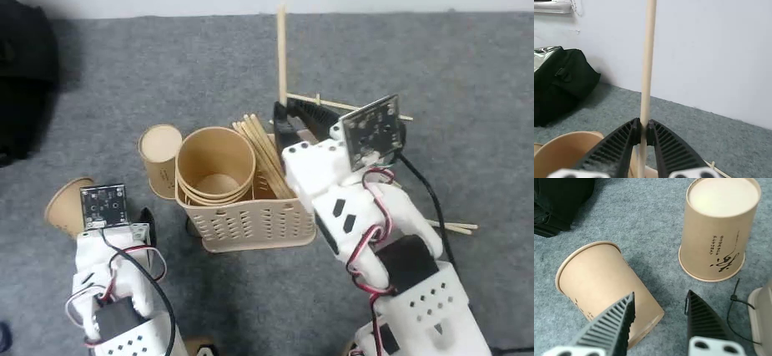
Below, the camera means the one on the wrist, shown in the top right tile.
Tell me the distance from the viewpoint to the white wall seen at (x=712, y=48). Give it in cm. ~44.8 cm
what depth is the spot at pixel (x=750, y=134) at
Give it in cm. ~44.5 cm
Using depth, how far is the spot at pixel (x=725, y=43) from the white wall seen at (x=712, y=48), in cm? ~3.5 cm
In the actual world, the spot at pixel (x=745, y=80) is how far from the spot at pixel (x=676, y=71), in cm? ~19.5 cm
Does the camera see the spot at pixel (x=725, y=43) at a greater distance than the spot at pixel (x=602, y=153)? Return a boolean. True
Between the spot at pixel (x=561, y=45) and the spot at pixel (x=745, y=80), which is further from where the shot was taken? The spot at pixel (x=561, y=45)
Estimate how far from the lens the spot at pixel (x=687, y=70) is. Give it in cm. ~51.2 cm
